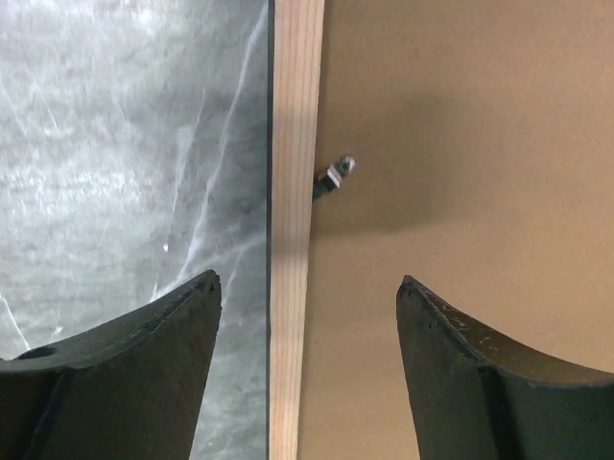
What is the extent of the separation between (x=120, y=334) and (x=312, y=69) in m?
0.094

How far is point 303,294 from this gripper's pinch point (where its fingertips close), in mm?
31

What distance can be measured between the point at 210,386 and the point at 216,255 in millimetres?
79

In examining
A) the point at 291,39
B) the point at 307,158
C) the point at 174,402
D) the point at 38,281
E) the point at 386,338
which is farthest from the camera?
the point at 386,338

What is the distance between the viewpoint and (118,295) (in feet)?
0.586

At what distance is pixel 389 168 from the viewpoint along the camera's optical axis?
16.0 centimetres

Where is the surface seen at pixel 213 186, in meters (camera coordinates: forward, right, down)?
(0.161, -0.036, -0.017)

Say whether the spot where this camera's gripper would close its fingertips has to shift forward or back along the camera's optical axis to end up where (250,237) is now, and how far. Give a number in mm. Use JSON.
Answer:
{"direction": "forward", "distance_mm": 26}

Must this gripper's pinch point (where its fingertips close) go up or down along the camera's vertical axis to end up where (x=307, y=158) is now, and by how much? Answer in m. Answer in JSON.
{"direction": "up", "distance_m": 0.044}

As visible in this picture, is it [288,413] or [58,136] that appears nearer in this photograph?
[58,136]

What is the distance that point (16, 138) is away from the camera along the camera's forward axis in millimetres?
143

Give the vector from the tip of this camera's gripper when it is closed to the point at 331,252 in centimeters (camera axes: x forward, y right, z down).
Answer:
(2.5, 1.0, -0.9)

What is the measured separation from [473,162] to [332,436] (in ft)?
0.576

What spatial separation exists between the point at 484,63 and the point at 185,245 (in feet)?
0.442

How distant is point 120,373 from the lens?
7.7 centimetres

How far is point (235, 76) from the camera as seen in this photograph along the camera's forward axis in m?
0.144

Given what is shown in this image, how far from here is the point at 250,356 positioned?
8.16 inches

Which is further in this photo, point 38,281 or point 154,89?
point 38,281

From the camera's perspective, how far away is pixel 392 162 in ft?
0.523

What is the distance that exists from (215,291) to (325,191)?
5.5cm

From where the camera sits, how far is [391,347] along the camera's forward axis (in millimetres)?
213

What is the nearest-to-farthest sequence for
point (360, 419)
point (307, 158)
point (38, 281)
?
point (307, 158), point (38, 281), point (360, 419)

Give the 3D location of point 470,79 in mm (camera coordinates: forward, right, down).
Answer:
(149, 60, -55)

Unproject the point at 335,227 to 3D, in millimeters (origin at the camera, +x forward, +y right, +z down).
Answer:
(169, 12, -1)

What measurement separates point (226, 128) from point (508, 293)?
163 millimetres

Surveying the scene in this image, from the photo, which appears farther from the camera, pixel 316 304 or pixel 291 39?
pixel 316 304

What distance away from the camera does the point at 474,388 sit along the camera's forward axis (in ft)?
0.229
